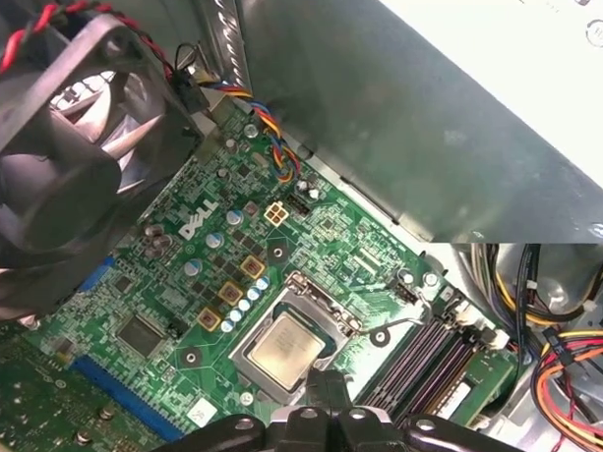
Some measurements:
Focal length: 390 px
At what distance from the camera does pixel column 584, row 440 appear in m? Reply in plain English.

The depth is 0.187 meters.

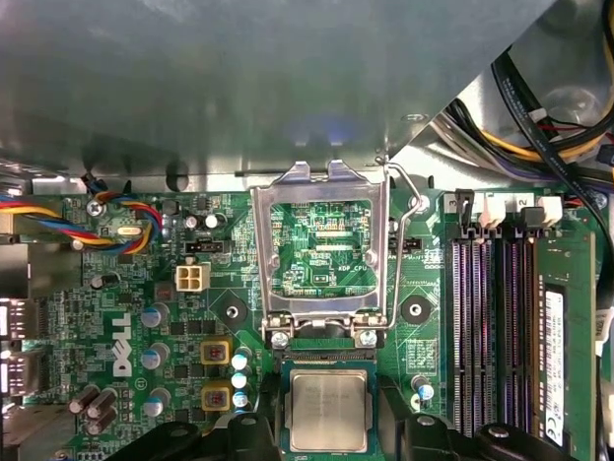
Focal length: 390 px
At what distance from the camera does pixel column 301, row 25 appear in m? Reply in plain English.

The depth is 0.052 meters.

